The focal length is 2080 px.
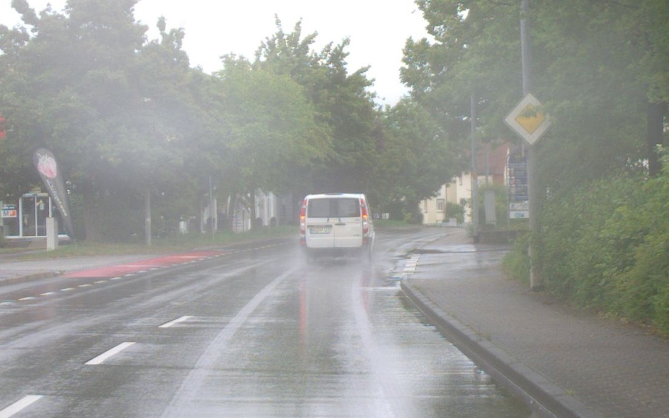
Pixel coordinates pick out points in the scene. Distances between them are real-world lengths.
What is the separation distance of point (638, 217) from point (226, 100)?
1956 inches

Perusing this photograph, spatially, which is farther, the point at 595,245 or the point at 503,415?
the point at 503,415

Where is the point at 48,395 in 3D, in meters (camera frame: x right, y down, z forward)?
(-2.19, 1.43, 15.86)

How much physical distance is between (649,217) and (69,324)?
4433 cm

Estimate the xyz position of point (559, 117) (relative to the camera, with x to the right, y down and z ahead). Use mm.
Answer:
(3324, -1345, 30903)

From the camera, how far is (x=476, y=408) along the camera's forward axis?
102ft

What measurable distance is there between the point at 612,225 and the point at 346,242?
26371 millimetres

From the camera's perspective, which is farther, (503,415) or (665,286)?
(503,415)

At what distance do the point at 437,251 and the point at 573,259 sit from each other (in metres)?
2.84

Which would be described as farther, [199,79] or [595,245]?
[199,79]

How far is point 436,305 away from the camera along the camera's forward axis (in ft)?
101

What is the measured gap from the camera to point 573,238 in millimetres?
28373

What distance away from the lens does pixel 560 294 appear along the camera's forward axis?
99.4 feet

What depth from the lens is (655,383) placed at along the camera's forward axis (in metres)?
16.1

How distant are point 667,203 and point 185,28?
52.0 meters

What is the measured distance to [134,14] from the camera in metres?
68.4

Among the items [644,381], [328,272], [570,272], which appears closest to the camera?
[644,381]

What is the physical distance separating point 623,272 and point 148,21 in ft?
146

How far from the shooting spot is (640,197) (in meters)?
26.9

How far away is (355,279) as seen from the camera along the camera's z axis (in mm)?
53504

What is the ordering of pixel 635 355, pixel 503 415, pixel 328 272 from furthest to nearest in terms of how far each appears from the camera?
pixel 328 272 → pixel 503 415 → pixel 635 355

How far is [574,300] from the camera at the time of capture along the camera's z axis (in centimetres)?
2852

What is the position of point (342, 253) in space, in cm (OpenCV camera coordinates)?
(21, 114, 5346)
